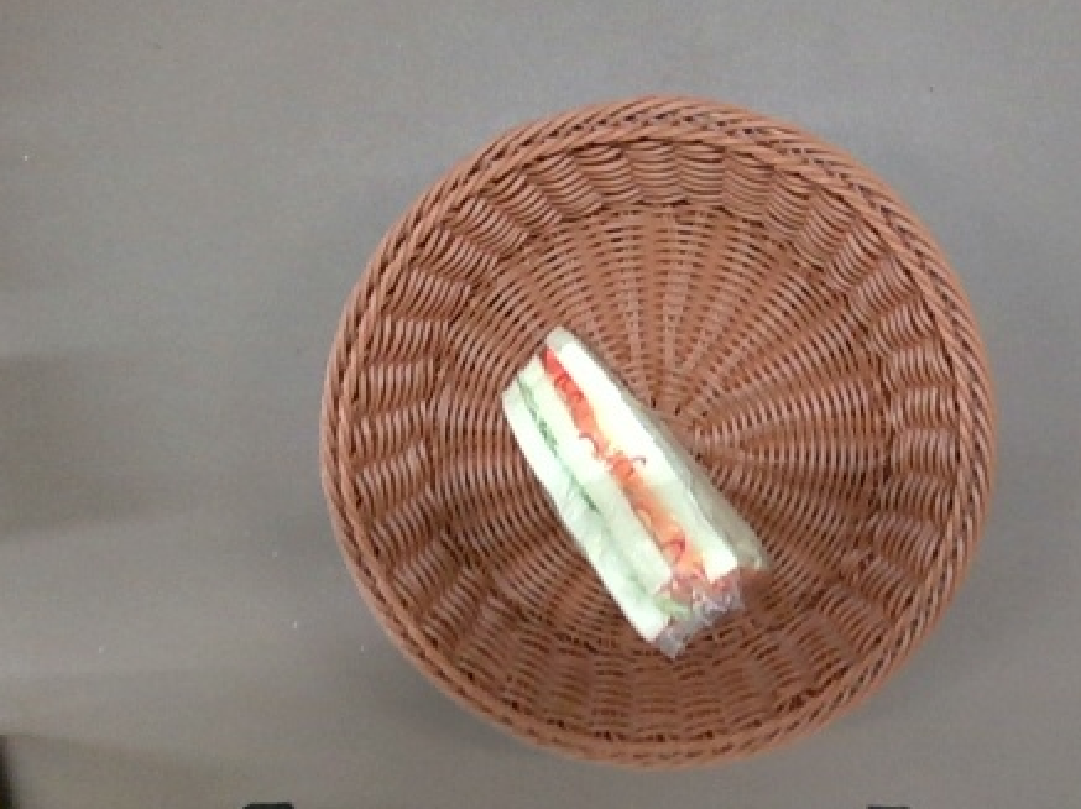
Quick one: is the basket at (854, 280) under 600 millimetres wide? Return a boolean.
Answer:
true
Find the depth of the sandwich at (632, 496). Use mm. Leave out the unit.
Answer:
374
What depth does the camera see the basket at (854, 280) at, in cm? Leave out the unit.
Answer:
42.7
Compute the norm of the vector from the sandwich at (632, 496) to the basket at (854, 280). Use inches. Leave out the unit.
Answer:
5.8
